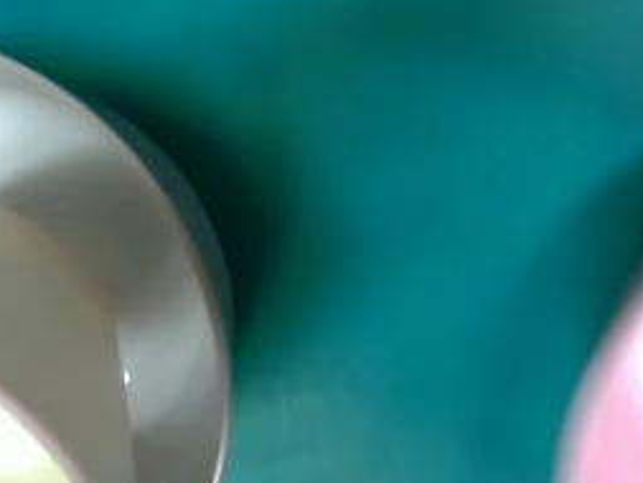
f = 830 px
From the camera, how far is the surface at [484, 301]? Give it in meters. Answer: about 0.18 meters
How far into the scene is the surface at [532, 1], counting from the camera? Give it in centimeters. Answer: about 16 centimeters
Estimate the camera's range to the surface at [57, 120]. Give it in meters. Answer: about 0.17 meters
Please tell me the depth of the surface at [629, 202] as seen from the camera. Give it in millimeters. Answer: about 170 millimeters
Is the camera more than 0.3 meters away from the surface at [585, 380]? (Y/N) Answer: N
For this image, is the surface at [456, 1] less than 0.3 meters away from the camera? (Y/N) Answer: Y
